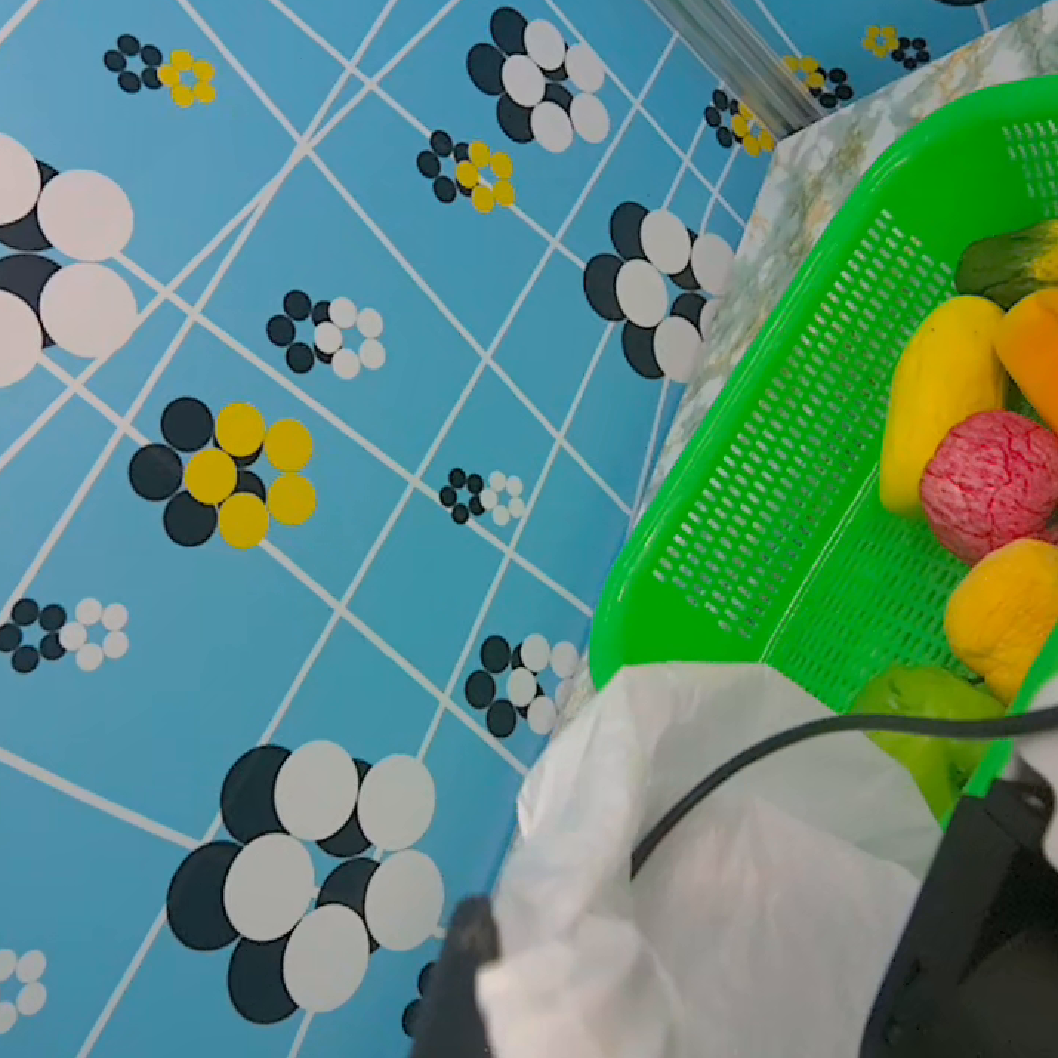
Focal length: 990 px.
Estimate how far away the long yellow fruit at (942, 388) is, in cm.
49.5
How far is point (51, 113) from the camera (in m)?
0.615
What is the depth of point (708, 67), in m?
0.926
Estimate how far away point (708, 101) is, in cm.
92.1
